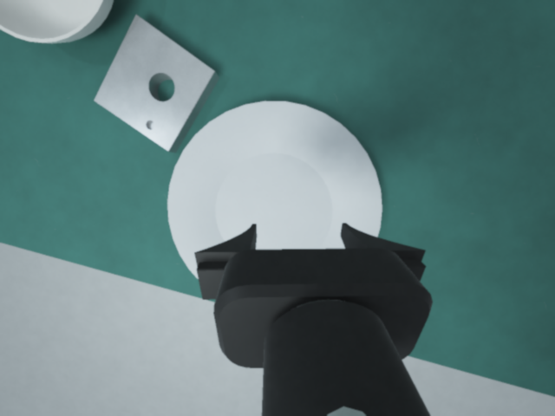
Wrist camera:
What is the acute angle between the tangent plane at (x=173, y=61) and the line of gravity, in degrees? 90 deg
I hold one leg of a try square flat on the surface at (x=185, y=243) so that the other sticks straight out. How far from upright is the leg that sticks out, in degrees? 10 deg
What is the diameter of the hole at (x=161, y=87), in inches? 1 inch
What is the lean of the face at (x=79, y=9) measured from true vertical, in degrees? 90 deg
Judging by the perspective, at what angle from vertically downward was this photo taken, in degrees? 10 deg
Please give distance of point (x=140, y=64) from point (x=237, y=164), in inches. 5 inches
